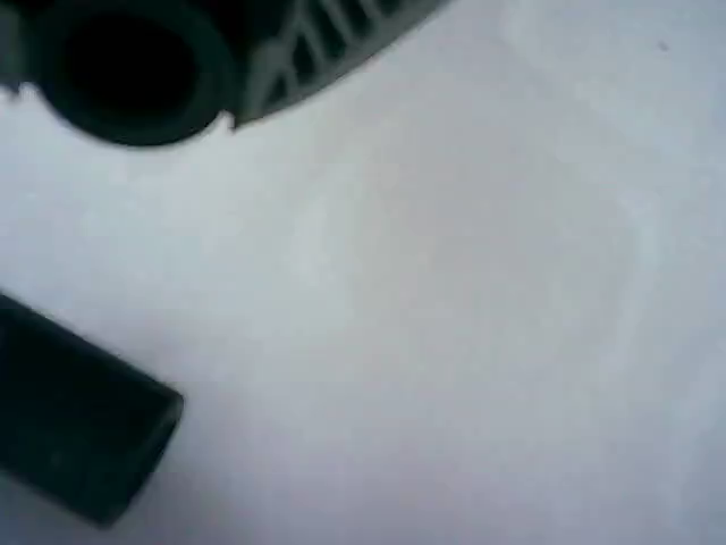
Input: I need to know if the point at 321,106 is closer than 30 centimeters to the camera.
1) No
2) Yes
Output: 2
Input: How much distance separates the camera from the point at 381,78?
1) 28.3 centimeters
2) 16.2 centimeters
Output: 2
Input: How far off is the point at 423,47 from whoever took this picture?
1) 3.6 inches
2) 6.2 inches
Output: 2
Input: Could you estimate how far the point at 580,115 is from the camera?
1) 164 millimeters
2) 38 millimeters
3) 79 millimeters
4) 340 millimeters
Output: 1
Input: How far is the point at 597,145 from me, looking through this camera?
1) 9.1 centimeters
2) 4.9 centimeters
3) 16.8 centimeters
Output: 3
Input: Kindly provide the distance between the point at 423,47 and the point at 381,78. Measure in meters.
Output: 0.015 meters
